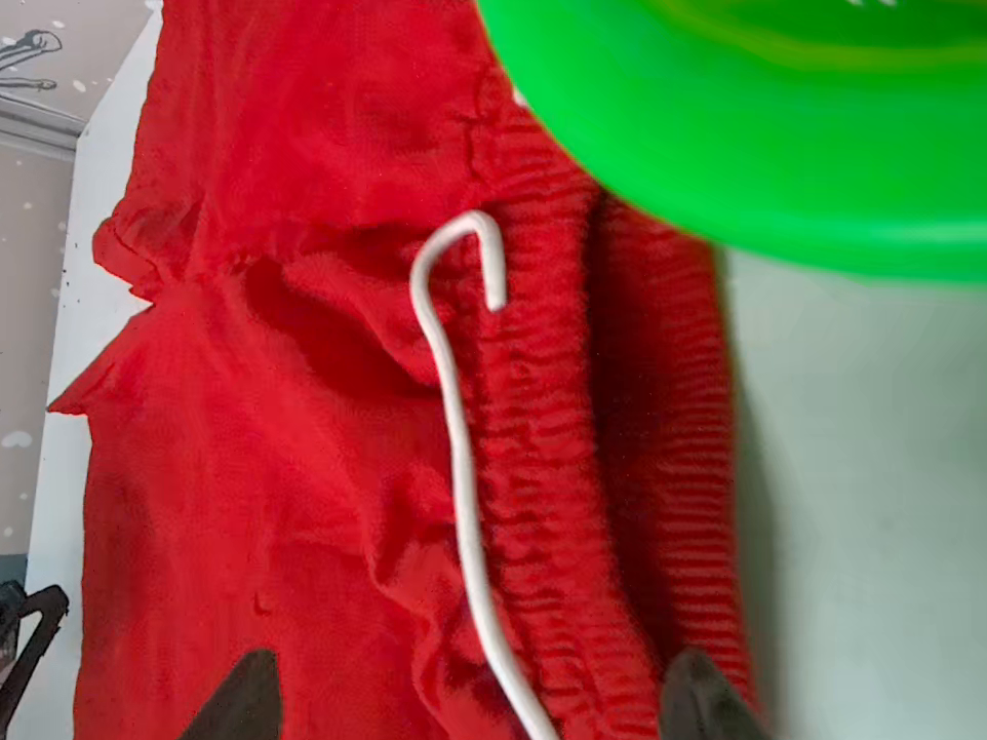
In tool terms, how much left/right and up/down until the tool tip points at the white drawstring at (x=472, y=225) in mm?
2 to the right, 14 up
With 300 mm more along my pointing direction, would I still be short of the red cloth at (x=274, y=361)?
No.
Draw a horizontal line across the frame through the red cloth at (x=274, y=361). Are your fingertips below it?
Yes.
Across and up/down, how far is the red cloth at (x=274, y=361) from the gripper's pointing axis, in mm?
66 to the left, 41 down
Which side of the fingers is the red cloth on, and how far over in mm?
66 to the left
